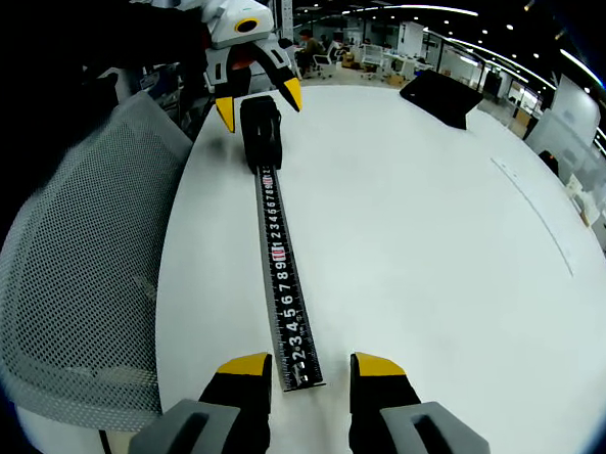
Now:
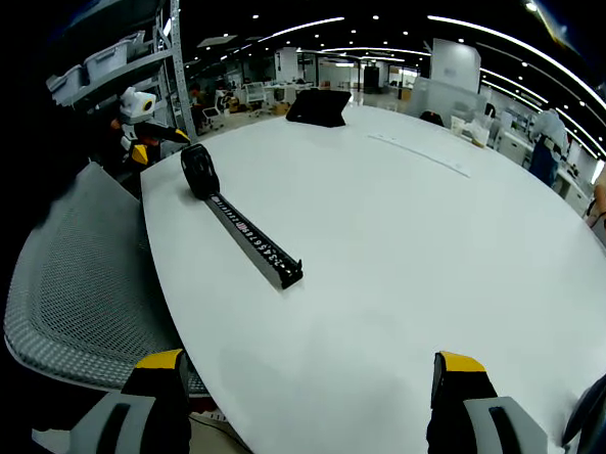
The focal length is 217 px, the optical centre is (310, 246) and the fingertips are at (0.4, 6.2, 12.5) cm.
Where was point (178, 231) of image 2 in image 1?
[207, 214]
